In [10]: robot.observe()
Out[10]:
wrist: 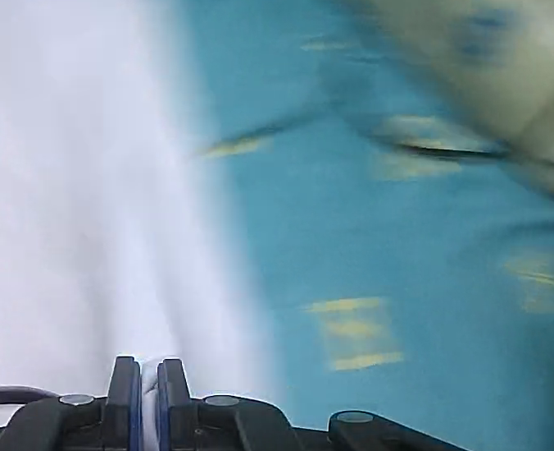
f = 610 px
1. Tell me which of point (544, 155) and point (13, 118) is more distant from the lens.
I think point (544, 155).
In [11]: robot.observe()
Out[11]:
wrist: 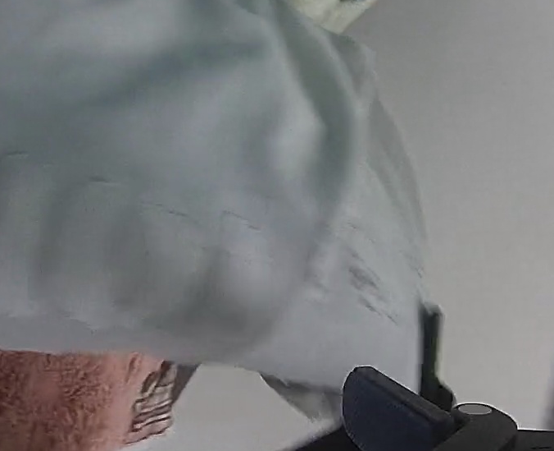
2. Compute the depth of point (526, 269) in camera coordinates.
Roughly 89 cm from the viewpoint.
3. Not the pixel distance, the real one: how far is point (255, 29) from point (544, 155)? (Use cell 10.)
Estimated: 27 cm.
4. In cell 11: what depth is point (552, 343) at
85 cm from the camera.
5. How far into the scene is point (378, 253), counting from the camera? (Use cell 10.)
39 cm, roughly.
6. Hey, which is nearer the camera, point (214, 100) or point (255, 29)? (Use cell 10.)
point (214, 100)
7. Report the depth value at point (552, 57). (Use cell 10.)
Looks like 46 cm.
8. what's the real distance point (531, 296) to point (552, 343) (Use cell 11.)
That's roughly 8 cm.
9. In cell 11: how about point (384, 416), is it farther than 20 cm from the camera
No.
